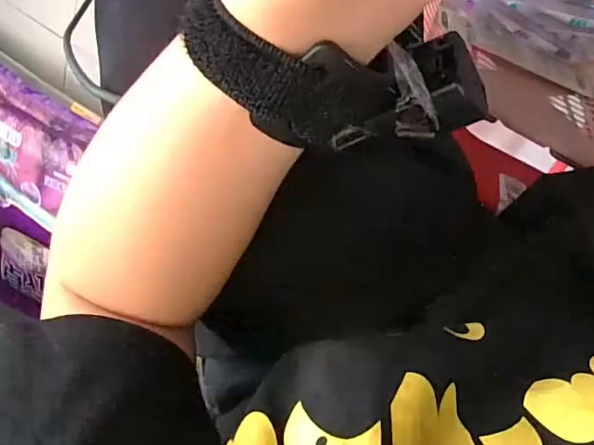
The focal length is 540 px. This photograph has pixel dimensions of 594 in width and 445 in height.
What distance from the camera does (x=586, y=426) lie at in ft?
0.639

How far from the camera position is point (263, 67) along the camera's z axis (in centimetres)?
14.5

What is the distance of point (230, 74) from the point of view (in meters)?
0.149

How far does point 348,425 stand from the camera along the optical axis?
0.621ft

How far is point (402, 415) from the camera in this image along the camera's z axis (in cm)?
19.9
